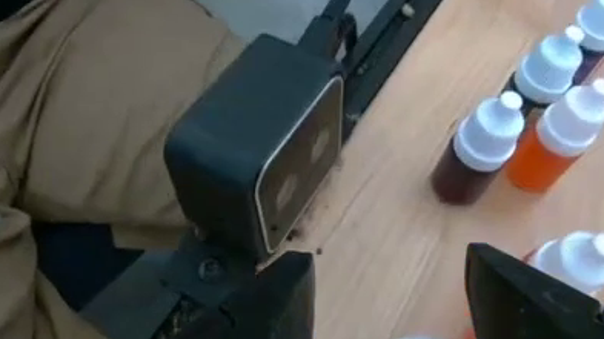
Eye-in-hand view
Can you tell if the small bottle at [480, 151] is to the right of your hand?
Yep.
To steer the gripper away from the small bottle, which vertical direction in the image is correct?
Down.
